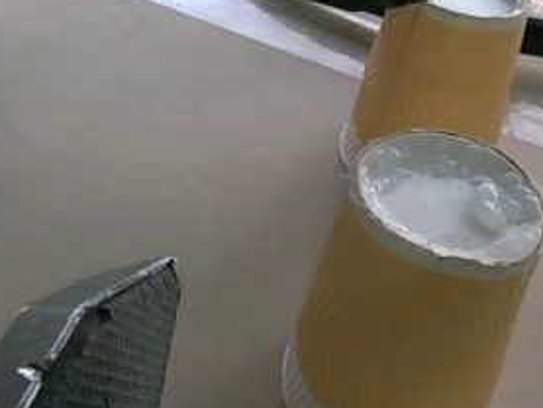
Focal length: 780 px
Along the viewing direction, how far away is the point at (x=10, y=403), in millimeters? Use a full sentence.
From where the picture was taken, the point at (x=10, y=403) is about 71 mm away.

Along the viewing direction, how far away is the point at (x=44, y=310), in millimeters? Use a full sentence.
From where the picture was taken, the point at (x=44, y=310) is about 83 mm away.

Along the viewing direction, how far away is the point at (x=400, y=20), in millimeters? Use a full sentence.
From where the picture was taken, the point at (x=400, y=20) is about 286 mm away.

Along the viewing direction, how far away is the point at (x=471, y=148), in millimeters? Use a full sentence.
From where the picture was taken, the point at (x=471, y=148) is about 215 mm away.

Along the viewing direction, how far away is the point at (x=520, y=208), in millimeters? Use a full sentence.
From where the picture was taken, the point at (x=520, y=208) is about 199 mm away.

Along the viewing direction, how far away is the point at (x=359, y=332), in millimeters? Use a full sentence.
From where the picture was taken, the point at (x=359, y=332) is about 198 mm away.

